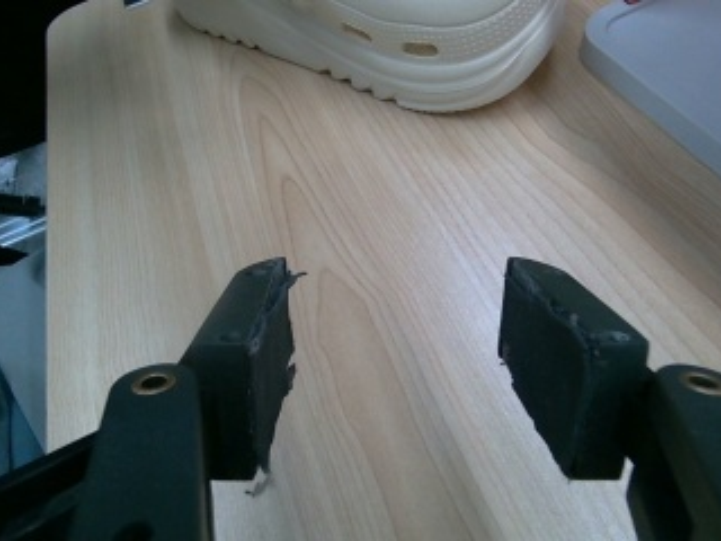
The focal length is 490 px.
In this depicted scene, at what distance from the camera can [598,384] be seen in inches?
2.84

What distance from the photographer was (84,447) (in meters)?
0.064

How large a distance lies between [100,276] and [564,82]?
0.792 feet

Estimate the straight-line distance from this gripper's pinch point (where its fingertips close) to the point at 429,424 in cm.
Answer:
7.3

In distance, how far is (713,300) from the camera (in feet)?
0.557

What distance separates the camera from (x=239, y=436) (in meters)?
0.071

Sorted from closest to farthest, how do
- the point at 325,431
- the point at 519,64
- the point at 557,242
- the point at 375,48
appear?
the point at 325,431
the point at 557,242
the point at 519,64
the point at 375,48

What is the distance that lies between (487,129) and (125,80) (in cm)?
23.3

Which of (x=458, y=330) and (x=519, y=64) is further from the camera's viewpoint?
(x=519, y=64)

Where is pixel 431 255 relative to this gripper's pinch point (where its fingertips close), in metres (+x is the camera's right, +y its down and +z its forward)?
(0.021, -0.012, 0.088)

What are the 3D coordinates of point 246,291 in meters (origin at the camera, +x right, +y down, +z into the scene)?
(-0.020, 0.004, 0.085)

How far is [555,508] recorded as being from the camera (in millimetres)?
147

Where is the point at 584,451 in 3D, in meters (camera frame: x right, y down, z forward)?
(0.035, 0.028, 0.076)

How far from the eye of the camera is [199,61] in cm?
30.5

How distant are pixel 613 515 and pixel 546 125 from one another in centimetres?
16.1

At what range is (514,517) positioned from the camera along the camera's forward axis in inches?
5.82

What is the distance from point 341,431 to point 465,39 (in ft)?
0.558

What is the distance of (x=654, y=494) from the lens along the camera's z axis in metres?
0.066

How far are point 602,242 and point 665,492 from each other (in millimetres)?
142

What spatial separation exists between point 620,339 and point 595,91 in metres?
0.198

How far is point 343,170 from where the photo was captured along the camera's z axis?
23.4 centimetres

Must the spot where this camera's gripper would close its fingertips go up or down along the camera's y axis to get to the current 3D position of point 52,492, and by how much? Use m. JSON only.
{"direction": "down", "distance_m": 0.022}

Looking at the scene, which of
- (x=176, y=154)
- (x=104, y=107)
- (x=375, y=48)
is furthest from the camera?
(x=104, y=107)

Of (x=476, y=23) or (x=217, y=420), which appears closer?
(x=217, y=420)

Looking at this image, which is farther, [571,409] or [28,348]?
[28,348]

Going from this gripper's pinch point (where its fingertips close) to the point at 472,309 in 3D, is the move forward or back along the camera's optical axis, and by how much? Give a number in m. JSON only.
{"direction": "forward", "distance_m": 0.073}

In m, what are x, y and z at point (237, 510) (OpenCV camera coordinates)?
(-0.041, 0.081, 0.164)
